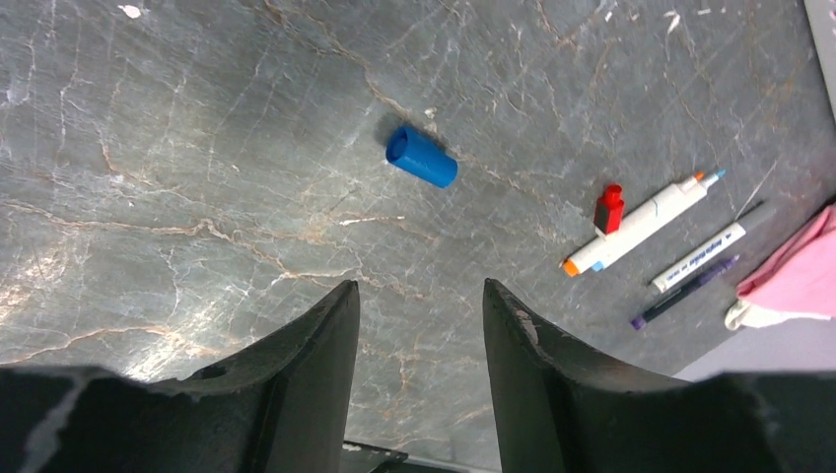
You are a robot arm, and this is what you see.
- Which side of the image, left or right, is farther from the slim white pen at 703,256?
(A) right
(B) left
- (B) left
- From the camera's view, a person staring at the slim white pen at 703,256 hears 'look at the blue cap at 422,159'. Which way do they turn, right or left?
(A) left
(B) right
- (A) left
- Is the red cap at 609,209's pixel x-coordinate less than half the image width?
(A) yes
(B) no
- (B) no
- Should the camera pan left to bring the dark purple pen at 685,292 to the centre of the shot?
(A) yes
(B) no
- (B) no
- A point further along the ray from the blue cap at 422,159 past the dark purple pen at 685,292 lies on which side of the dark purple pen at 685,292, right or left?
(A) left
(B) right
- (B) right
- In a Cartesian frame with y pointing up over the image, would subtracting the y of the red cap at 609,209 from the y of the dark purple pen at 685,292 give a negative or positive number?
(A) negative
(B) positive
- (A) negative
